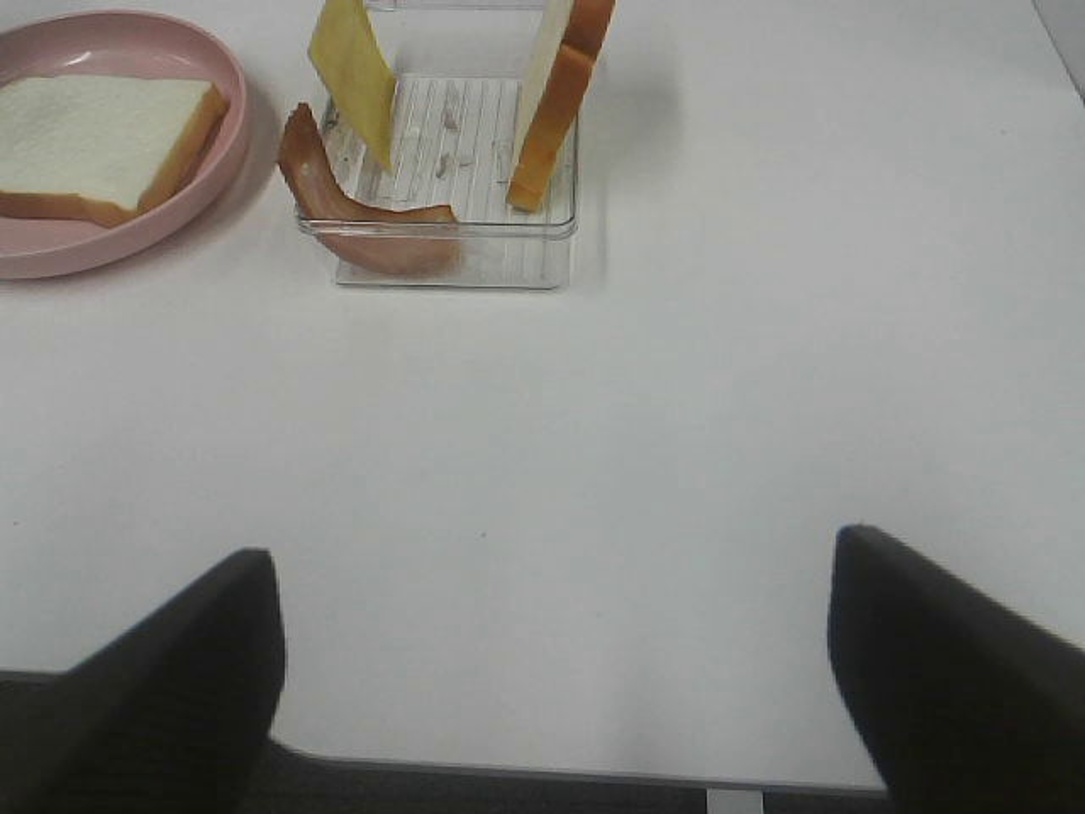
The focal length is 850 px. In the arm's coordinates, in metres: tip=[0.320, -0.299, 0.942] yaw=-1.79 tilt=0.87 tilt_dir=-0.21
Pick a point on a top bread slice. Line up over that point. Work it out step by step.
Top bread slice: pixel (570, 34)
Where the gripper would land: (537, 749)
Error right in the image ≈ 0.017 m
Error up in the image ≈ 0.282 m
Image right, in the arm's axes = (cos(yaw), sin(yaw)) = (cos(-1.79), sin(-1.79)) = (-0.217, -0.976)
Image up, in the arm's axes = (-sin(yaw), cos(yaw)) = (0.976, -0.217)
Move = error right * image right + error up * image up = 0.017 * (-0.217, -0.976) + 0.282 * (0.976, -0.217) = (0.272, -0.078) m
Target = tip + move = (0.320, -0.299) + (0.272, -0.078) = (0.592, -0.377) m
Length of the move = sqrt(0.272^2 + (-0.078)^2) = 0.283 m
Lined up already (within 0.02 m)? 0.283 >= 0.02, so no
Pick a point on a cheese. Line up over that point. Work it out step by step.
Cheese: pixel (344, 51)
Where the gripper would land: (537, 749)
Error right in the image ≈ -0.099 m
Error up in the image ≈ 0.341 m
Image right, in the arm's axes = (cos(yaw), sin(yaw)) = (cos(-1.79), sin(-1.79)) = (-0.217, -0.976)
Image up, in the arm's axes = (-sin(yaw), cos(yaw)) = (0.976, -0.217)
Move = error right * image right + error up * image up = -0.099 * (-0.217, -0.976) + 0.341 * (0.976, -0.217) = (0.354, 0.023) m
Target = tip + move = (0.320, -0.299) + (0.354, 0.023) = (0.674, -0.276) m
Length of the move = sqrt(0.354^2 + 0.023^2) = 0.355 m
Lined up already (within 0.02 m)? 0.355 >= 0.02, so no
